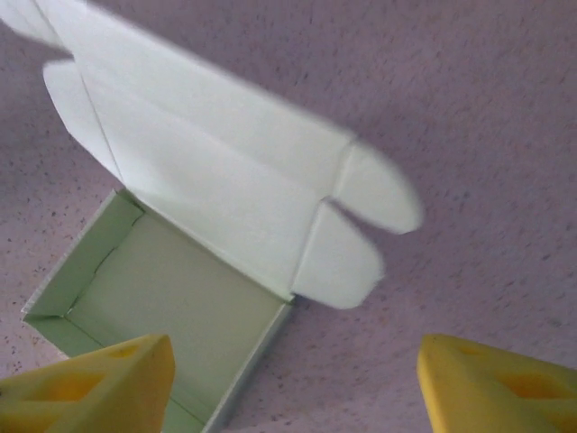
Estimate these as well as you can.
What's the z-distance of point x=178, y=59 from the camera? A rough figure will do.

Roughly 12 cm.

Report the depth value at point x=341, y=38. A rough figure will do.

Roughly 33 cm.

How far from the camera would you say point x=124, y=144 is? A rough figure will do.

Estimated at 20 cm.

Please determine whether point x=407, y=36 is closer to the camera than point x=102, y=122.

No.

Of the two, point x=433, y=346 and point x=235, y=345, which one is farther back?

The farther one is point x=235, y=345.

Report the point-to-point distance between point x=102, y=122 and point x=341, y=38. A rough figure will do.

~23 cm

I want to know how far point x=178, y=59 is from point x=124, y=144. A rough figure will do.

That's roughly 10 cm.

